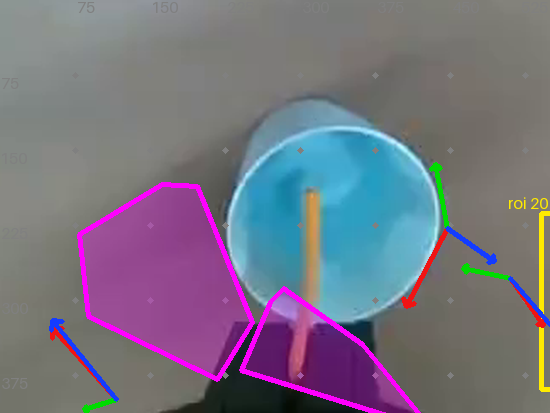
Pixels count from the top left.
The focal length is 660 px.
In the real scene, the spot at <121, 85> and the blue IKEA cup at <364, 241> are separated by 0.124 meters, point to point.
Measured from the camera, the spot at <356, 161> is 0.297 meters away.
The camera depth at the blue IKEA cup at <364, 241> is 0.275 meters.
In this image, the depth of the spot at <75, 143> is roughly 0.295 meters.
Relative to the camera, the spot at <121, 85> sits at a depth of 0.287 meters.
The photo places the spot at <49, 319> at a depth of 0.324 meters.
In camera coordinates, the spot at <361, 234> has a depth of 0.279 meters.
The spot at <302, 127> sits 0.231 meters from the camera.
